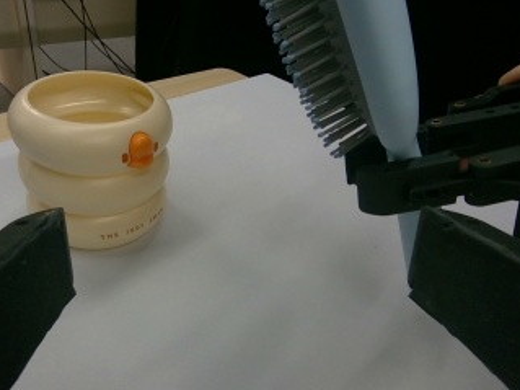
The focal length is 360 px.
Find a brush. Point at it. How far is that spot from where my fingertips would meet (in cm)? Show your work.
Where the fingertips would meet: pixel (241, 218), depth ≈ 11.4 cm
Brush: pixel (343, 36), depth ≈ 12.6 cm
Forward = object depth - fingertip depth = 12.6 - 11.4 = 1.2 cm
Right of the fingertips ≈ 3.7 cm
Down from the fingertips ≈ -6.4 cm
Total distance = √(forward² + right² + down²) = √(1.2² + 3.7² + (-6.4)²) = 7.5 cm
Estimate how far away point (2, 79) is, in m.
1.851
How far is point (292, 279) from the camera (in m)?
0.263
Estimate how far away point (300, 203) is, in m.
0.339
